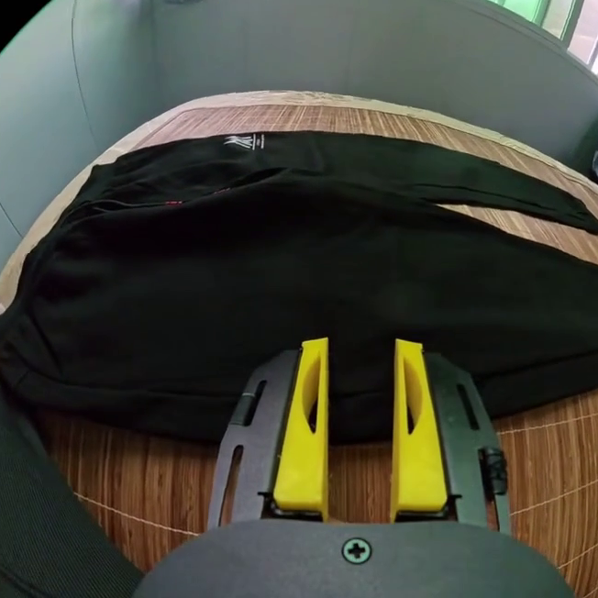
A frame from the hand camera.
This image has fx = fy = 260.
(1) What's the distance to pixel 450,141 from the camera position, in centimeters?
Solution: 55.4 centimeters
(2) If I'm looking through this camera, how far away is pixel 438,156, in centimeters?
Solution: 45.4 centimeters
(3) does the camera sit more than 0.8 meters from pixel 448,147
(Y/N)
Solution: N
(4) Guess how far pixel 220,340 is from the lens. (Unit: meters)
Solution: 0.202 meters
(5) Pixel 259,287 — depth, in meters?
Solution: 0.233 meters
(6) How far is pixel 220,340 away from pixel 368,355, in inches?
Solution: 4.6 inches
